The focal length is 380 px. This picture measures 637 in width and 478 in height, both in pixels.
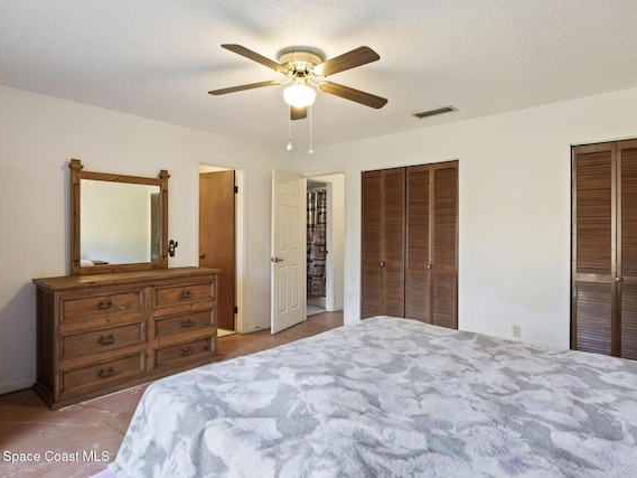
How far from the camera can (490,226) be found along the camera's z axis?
3.59 meters

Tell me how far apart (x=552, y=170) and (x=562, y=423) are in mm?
2688

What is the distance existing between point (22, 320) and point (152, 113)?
2010 millimetres

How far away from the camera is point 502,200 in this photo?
353 cm

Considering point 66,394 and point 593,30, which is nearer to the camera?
point 593,30

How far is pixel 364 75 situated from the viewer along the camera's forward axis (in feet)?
8.68

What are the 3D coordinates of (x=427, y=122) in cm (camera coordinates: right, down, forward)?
(108, -116, 380)

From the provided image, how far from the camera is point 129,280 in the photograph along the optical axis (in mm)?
2923

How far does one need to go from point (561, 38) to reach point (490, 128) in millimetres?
1464

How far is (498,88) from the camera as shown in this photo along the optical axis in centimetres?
289

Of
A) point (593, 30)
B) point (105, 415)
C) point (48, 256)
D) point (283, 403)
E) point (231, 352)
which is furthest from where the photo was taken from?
point (231, 352)

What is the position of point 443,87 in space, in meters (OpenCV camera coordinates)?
(0.95, -1.14, 2.89)

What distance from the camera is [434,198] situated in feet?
13.0

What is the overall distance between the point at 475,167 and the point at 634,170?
1187 mm

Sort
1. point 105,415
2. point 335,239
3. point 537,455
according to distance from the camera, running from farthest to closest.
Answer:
1. point 335,239
2. point 105,415
3. point 537,455

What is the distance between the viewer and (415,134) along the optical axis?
4.07m

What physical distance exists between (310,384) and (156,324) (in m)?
2.17

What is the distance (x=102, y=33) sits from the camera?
204 cm

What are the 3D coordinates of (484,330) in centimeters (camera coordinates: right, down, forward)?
(157, 87, 363)

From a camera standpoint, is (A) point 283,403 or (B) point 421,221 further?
(B) point 421,221

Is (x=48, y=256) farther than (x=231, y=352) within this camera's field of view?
No

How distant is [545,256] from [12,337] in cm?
434

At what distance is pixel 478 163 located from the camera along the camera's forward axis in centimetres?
367
